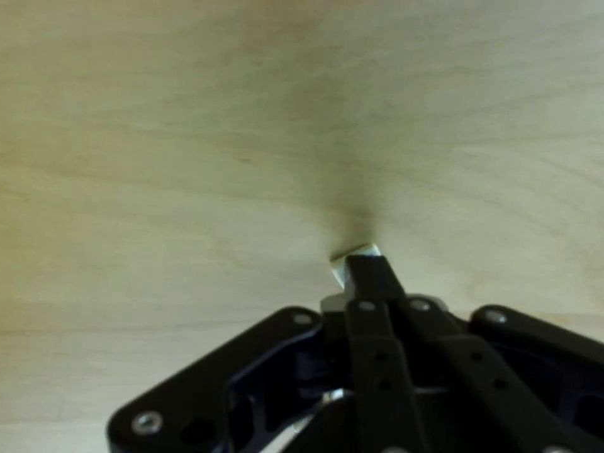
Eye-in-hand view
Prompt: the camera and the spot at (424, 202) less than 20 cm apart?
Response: yes

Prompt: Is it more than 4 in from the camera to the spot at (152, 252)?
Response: yes

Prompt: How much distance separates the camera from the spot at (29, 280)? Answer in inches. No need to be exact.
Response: 6 in

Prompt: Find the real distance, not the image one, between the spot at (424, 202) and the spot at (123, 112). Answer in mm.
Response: 105 mm

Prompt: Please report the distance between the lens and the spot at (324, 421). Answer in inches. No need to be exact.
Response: 3 in

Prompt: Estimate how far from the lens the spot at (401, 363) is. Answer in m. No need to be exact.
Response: 0.10 m

